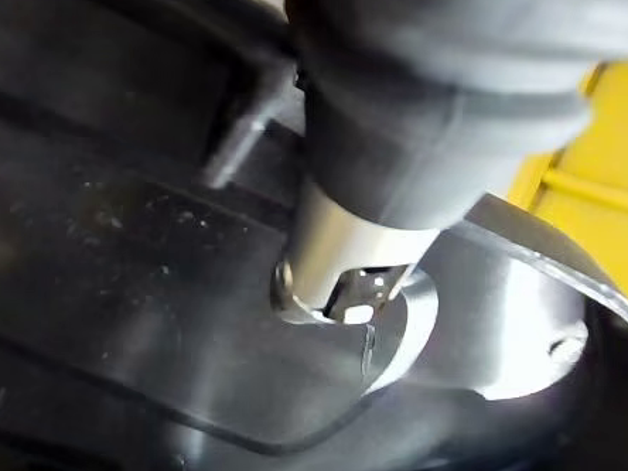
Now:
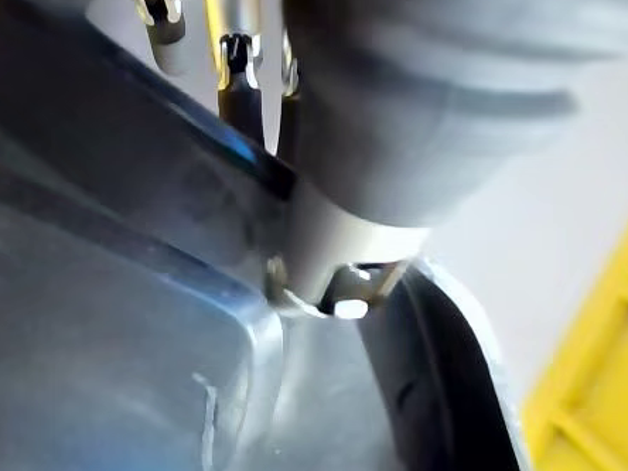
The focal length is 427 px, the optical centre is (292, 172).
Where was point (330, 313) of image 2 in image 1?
on the gripper
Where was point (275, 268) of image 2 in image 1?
on the gripper
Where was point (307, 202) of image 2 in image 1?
on the gripper
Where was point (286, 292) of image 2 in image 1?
on the gripper
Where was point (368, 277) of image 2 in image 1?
on the gripper
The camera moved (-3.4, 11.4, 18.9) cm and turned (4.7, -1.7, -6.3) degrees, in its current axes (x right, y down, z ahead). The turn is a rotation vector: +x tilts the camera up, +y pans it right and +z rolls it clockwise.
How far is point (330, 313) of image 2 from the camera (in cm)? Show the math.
In image 1: it moves with the camera, so can't triangulate
Depth by eye ≈ 10.0 cm
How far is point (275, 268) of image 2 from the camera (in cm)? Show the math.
In image 1: it moves with the camera, so can't triangulate
Depth by eye ≈ 11.3 cm
